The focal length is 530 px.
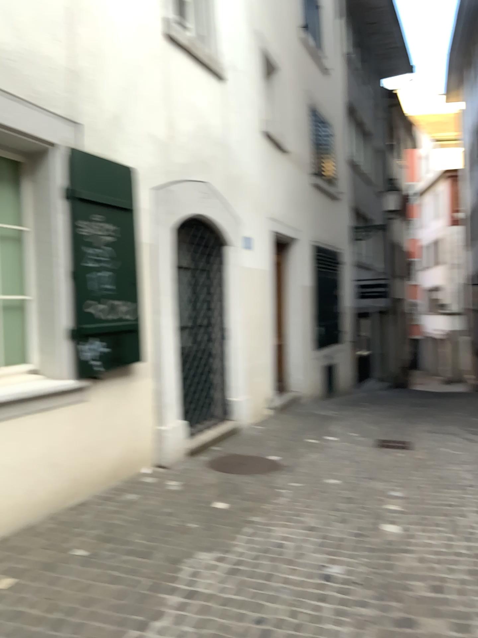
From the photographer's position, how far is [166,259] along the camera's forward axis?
5.00 metres

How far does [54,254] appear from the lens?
12.6 feet

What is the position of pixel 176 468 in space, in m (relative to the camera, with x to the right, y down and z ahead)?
(-0.55, 1.40, 4.77)

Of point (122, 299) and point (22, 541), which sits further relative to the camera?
point (122, 299)

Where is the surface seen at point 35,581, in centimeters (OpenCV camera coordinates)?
(-104, 137, 272)

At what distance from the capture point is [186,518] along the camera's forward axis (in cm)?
357

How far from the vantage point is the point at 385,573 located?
278 cm

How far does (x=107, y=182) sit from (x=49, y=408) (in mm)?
1777

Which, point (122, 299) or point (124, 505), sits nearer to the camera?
point (124, 505)

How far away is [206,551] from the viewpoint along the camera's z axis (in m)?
3.06

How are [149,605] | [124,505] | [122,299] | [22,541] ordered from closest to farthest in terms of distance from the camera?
1. [149,605]
2. [22,541]
3. [124,505]
4. [122,299]

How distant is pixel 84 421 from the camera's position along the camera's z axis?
13.2 ft

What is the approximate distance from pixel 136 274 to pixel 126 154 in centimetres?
103

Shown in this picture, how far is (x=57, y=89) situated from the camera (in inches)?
149

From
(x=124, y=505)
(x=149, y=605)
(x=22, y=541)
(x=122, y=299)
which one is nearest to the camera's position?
(x=149, y=605)

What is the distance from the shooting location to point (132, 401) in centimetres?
461

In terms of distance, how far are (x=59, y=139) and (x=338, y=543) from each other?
10.8 feet

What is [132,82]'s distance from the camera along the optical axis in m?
4.58

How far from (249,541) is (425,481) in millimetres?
1839

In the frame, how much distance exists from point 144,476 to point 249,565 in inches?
72.5

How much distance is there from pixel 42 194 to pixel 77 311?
2.87ft

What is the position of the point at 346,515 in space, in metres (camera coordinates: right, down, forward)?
(0.73, 1.38, 3.60)
